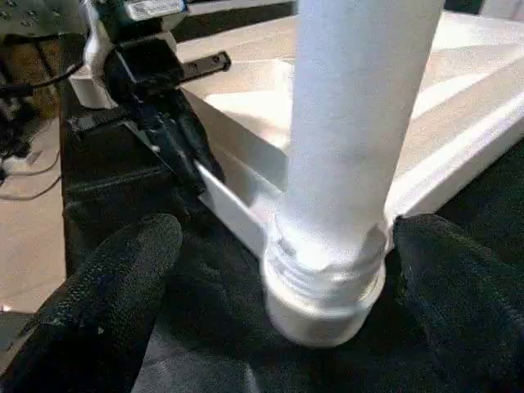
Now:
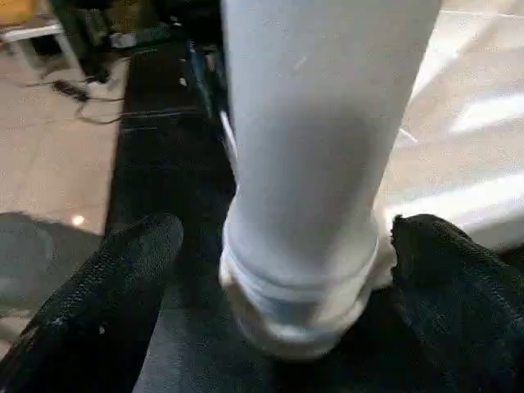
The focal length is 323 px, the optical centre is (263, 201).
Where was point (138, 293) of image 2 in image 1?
on the gripper
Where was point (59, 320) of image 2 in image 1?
on the gripper
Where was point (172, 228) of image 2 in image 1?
on the gripper
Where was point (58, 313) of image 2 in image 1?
on the gripper
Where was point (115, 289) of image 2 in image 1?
on the gripper
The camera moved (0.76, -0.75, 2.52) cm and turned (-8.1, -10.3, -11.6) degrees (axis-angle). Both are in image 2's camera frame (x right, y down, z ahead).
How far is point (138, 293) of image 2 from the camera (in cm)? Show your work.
Match in image 1: it moves with the camera, so can't triangulate
Depth ≈ 7.2 cm
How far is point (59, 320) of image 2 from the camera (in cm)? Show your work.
Match in image 1: it moves with the camera, so can't triangulate
Depth ≈ 5.5 cm
